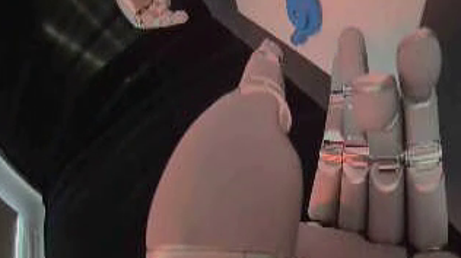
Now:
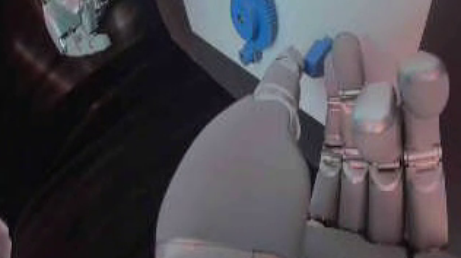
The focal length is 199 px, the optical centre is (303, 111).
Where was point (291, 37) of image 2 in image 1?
[332, 30]
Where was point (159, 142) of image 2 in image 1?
[197, 108]
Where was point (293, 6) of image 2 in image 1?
[335, 10]
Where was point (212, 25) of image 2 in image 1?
[263, 11]
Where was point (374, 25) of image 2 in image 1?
[389, 31]
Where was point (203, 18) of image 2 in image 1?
[254, 4]
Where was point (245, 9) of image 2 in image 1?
[299, 6]
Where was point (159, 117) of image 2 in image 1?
[196, 85]
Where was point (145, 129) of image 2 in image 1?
[182, 96]
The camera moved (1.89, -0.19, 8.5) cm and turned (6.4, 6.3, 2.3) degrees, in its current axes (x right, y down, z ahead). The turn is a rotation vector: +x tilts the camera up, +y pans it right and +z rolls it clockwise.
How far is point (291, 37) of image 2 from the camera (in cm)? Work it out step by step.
In image 1: (332, 30)
Lens distortion: too large to triangulate
Depth by eye ≈ 18.7 cm
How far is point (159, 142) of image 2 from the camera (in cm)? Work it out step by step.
In image 1: (197, 108)
Lens distortion: too large to triangulate
Depth by eye ≈ 68.7 cm
